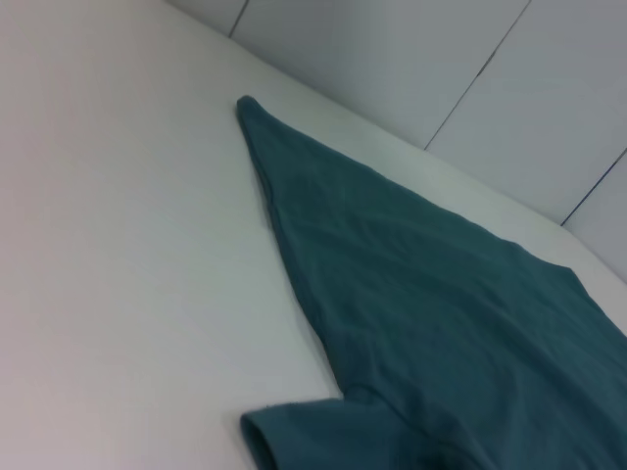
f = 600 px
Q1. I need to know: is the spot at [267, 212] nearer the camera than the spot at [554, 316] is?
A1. Yes

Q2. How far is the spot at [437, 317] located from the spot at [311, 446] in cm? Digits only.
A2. 21.2

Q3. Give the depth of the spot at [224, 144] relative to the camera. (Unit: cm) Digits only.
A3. 51.9

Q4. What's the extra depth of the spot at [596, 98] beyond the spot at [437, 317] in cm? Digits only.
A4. 67.3

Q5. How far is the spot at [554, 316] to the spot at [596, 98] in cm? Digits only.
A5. 66.3

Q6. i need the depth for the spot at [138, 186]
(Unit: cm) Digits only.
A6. 36.9

